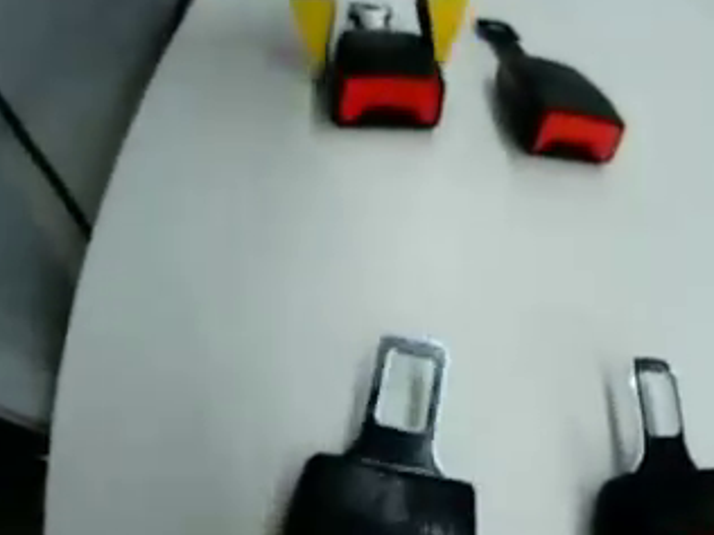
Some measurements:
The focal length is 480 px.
Query: Which is nearer in depth, the spot at x=507, y=323 or the spot at x=527, y=147?
[A] the spot at x=527, y=147 [B] the spot at x=507, y=323
Result: B
Query: Tell me: the spot at x=525, y=77 or the spot at x=59, y=272, which is nearer the camera?
[A] the spot at x=525, y=77 [B] the spot at x=59, y=272
Result: B
Query: If you measured straight from the spot at x=525, y=77 to the spot at x=179, y=168 with a ruler, what would you get?
[A] 11.3 centimeters [B] 7.6 centimeters [C] 16.8 centimeters
Result: C
Query: Where along the depth axis is the spot at x=19, y=102, counting from the camera?
[A] 31.2 centimeters [B] 17.2 centimeters
Result: B
